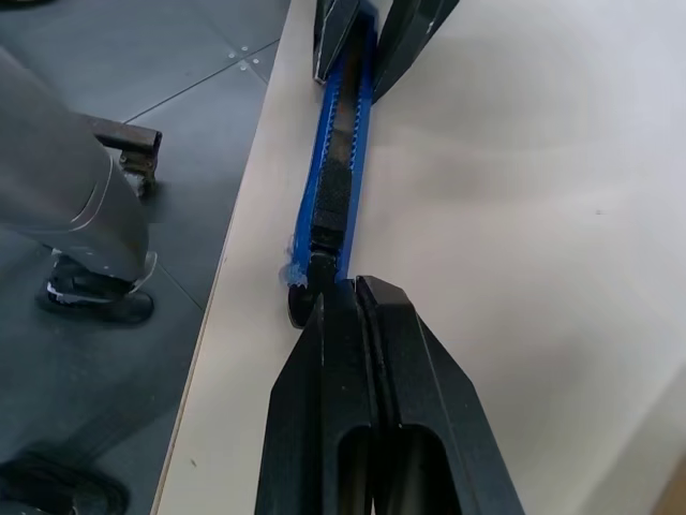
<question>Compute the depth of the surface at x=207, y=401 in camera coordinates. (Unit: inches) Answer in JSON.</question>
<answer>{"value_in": 4.0}</answer>
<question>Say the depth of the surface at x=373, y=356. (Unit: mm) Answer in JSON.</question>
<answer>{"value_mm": 68}</answer>
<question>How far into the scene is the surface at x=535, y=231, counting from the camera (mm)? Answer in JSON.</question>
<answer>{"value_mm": 145}</answer>
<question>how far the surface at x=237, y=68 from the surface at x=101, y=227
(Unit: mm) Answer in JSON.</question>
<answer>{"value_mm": 737}</answer>
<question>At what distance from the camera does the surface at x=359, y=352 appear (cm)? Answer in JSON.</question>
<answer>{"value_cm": 6.8}</answer>
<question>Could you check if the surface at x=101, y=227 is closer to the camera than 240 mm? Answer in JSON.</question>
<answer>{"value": false}</answer>
